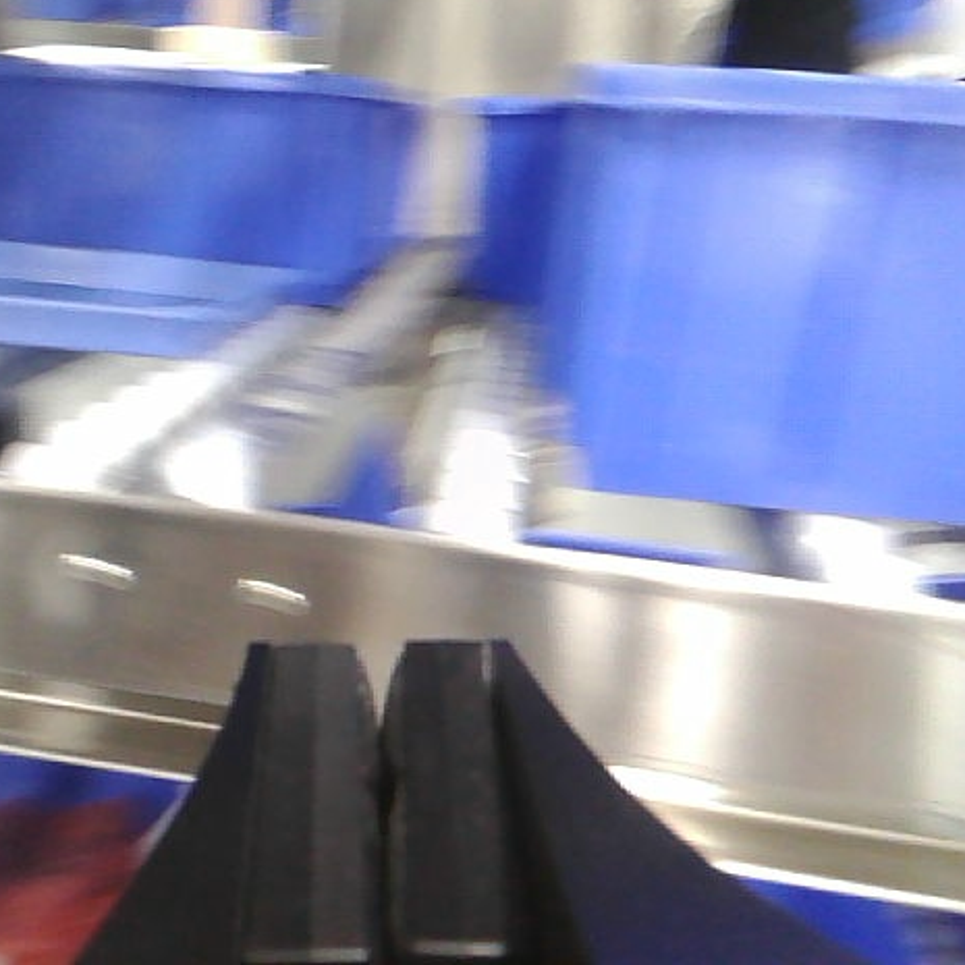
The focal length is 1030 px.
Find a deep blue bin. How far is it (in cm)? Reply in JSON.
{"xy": [270, 171], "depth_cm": 78.9}
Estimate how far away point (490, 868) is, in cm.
8.1
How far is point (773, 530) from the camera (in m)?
0.416
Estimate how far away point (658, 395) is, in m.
0.409
